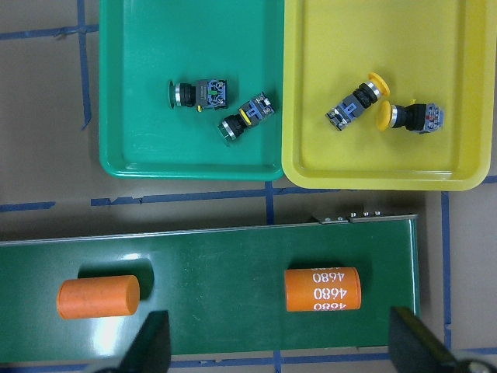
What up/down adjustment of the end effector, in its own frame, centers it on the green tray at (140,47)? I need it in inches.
Up 8.2 inches.
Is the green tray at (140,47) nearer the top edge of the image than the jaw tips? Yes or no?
Yes.
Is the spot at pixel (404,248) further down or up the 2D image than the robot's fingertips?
Up.
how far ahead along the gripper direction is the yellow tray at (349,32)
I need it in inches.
13.6 inches.
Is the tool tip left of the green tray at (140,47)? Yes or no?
No.
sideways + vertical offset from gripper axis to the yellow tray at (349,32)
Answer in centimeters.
Right 11.9 centimeters, up 22.6 centimeters.
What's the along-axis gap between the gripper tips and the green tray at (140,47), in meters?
0.354 meters.
